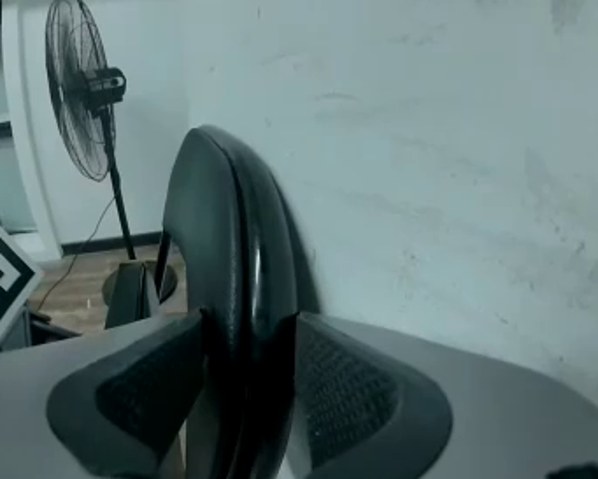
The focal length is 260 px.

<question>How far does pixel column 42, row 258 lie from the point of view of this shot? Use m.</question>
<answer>1.291 meters.</answer>
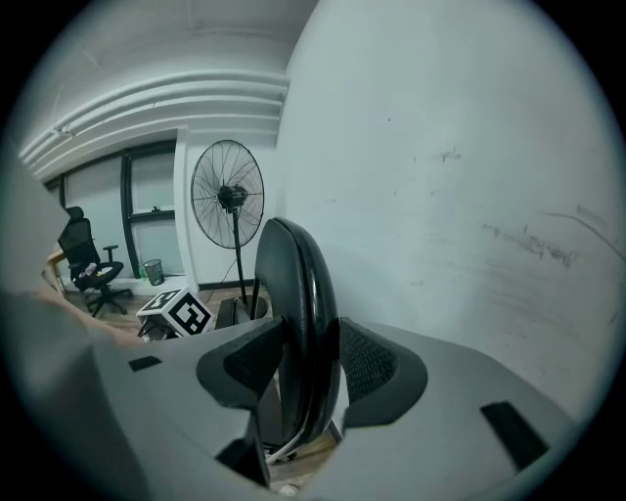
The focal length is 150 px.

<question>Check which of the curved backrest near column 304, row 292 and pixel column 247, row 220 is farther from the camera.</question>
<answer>Pixel column 247, row 220.</answer>
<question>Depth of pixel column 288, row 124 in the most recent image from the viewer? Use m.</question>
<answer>0.855 meters.</answer>
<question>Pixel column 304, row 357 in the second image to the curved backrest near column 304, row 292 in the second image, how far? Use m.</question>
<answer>0.047 meters.</answer>
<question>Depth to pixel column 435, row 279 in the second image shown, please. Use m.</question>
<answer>0.161 meters.</answer>
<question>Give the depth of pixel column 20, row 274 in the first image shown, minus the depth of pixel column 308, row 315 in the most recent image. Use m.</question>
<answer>0.023 meters.</answer>
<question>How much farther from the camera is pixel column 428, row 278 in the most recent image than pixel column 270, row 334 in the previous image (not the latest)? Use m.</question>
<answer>0.060 meters.</answer>
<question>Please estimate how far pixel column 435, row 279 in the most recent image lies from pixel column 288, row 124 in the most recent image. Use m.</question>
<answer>1.196 meters.</answer>
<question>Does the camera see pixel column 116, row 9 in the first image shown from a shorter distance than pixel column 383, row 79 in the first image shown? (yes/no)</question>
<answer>No.</answer>
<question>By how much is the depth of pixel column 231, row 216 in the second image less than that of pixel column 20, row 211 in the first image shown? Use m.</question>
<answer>0.254 meters.</answer>
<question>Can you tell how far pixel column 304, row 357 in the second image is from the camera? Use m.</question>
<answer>0.092 meters.</answer>
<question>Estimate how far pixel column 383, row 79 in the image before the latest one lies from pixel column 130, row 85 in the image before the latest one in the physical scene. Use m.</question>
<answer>1.607 meters.</answer>
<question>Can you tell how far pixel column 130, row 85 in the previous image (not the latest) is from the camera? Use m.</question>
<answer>1.105 meters.</answer>
